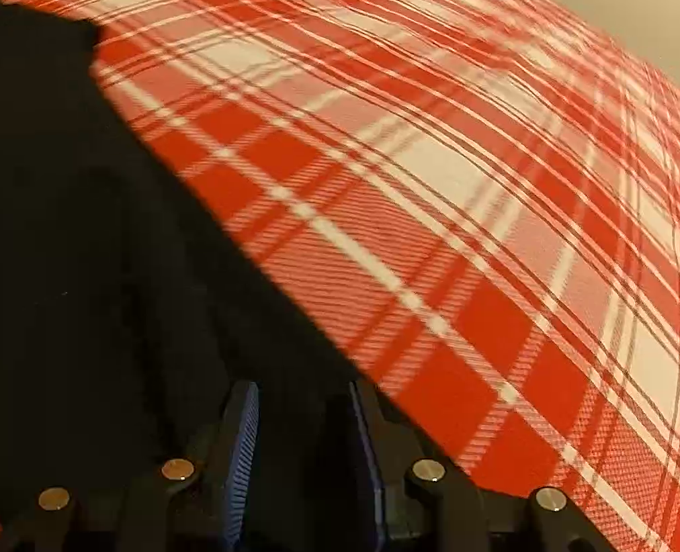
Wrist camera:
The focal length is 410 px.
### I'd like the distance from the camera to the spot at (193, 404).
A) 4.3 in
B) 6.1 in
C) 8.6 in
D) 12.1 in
A) 4.3 in

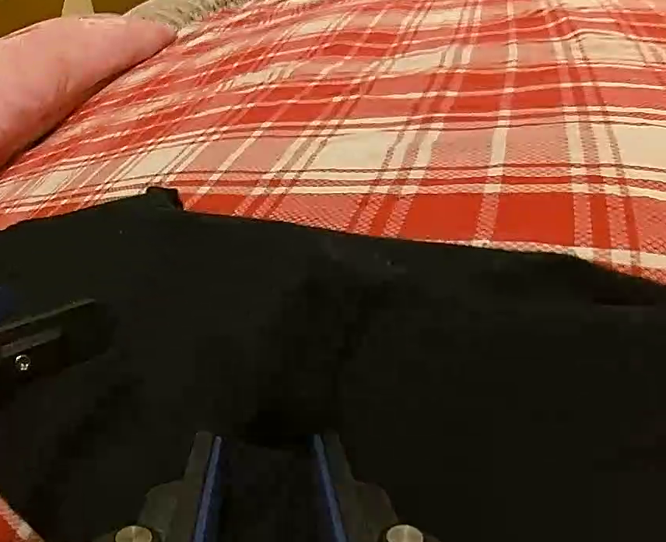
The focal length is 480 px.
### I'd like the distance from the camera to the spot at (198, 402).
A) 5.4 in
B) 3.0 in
A) 5.4 in

